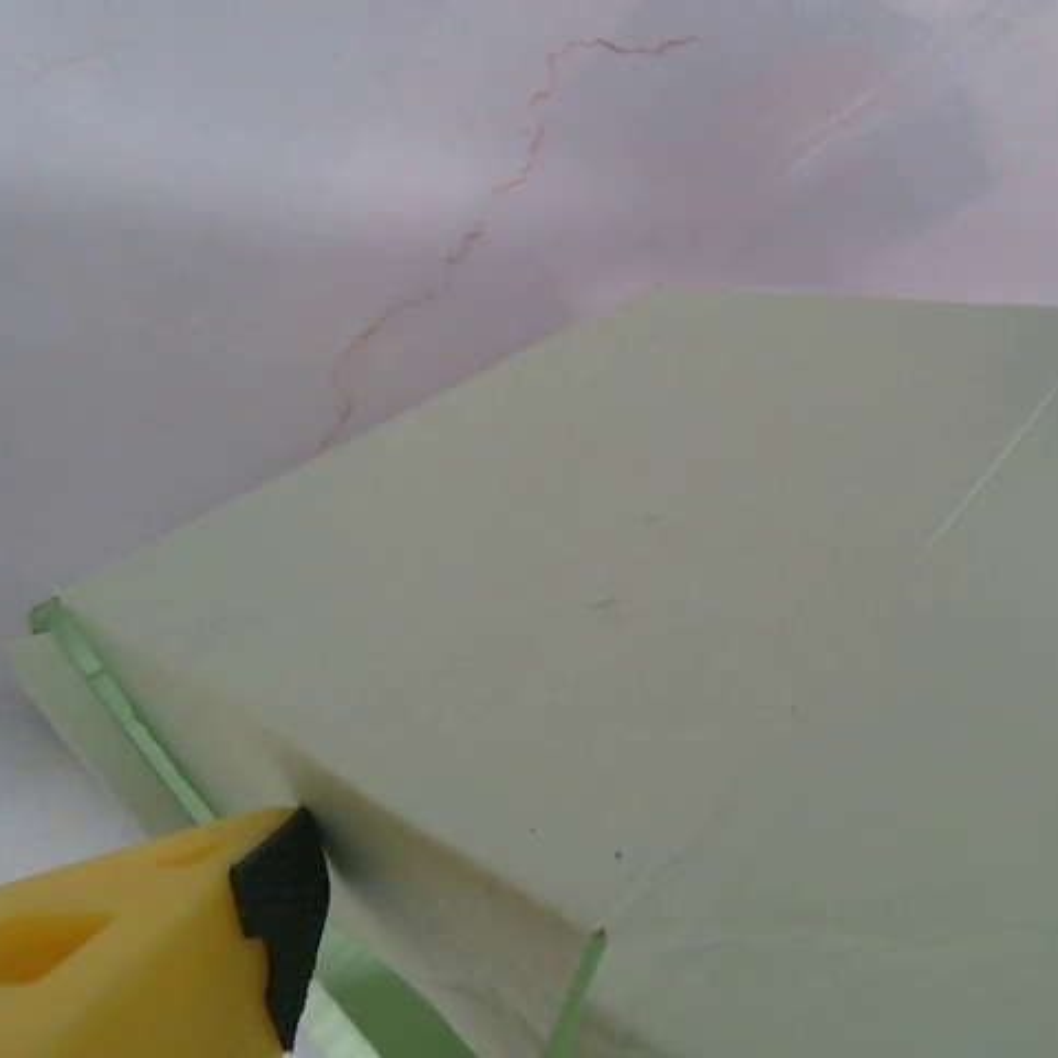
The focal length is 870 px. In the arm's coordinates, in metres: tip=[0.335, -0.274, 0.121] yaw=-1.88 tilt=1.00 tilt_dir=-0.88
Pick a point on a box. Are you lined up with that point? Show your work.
Box: at (871, 730)
Spot straight below the gripper: (665, 850)
Gap right in the image ~ 0.005 m
Gap up in the image ~ 0.011 m
Image right, in the arm's axes = (cos(yaw), sin(yaw)) = (cos(-1.88), sin(-1.88)) = (-0.304, -0.953)
Image up, in the arm's axes = (-sin(yaw), cos(yaw)) = (0.953, -0.304)
Move = gap right * image right + gap up * image up = 0.005 * (-0.304, -0.953) + 0.011 * (0.953, -0.304) = (0.009, -0.008) m
New position = tip + move = (0.335, -0.274) + (0.009, -0.008) = (0.344, -0.282) m
Length of the move = sqrt(0.009**2 + (-0.008)**2) = 0.012 m
Lined up (within 0.02 m)? 0.012 < 0.02, so yes
